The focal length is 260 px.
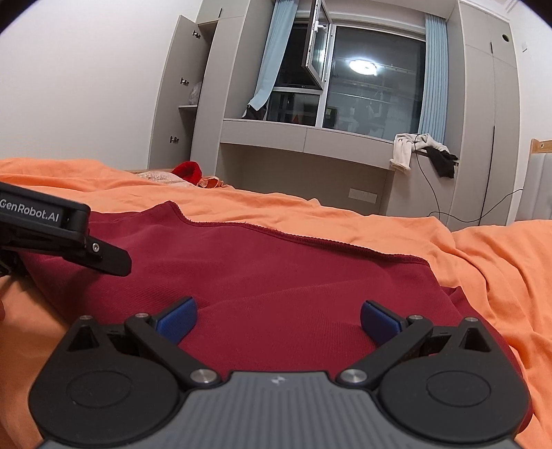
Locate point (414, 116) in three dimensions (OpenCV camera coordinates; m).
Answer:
(1.370, -1.277, 2.144)

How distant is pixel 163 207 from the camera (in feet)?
1.09

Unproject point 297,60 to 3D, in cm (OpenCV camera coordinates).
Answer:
(17.5, -183.3, 213.3)

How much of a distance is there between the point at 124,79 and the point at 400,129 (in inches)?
99.33

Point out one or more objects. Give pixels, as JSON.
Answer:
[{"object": "garment", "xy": [276, 273]}]

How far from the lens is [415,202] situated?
1.56 metres

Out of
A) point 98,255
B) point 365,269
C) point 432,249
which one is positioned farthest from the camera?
point 432,249

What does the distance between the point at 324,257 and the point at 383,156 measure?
1.58 metres

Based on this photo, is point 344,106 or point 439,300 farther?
point 344,106

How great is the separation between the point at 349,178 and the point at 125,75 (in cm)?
207.8

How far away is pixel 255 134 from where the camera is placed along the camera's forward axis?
183.6cm

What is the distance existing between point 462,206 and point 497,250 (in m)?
1.42

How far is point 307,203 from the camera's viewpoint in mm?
649

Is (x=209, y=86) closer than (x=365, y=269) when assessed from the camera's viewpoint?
No

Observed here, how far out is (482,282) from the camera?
27.6 cm

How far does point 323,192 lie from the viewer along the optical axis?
7.543 ft

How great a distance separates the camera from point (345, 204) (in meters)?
2.26

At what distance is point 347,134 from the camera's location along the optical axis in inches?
64.24
